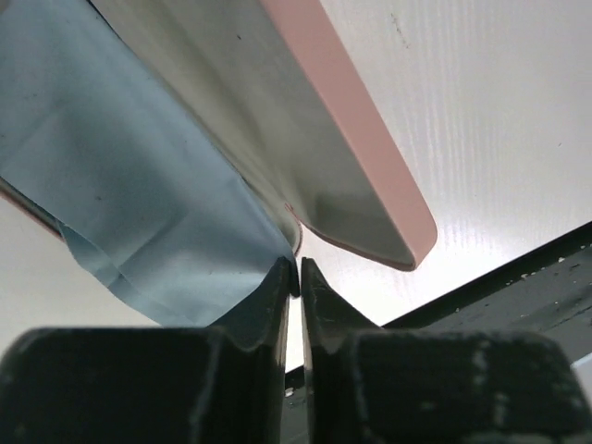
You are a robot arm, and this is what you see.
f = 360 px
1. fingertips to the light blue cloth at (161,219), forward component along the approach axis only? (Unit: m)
roughly 0.022 meters
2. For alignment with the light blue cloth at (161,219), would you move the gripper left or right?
left
